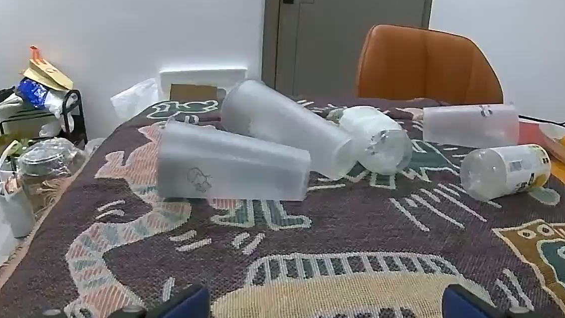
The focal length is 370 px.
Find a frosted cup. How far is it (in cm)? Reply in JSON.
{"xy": [201, 161], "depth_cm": 33.6}
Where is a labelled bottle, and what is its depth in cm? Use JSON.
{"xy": [491, 173], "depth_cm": 39.8}
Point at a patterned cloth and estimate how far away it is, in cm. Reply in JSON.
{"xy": [326, 288], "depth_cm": 28.4}
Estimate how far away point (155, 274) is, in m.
0.273
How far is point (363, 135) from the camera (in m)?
0.435
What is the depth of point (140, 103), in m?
1.536
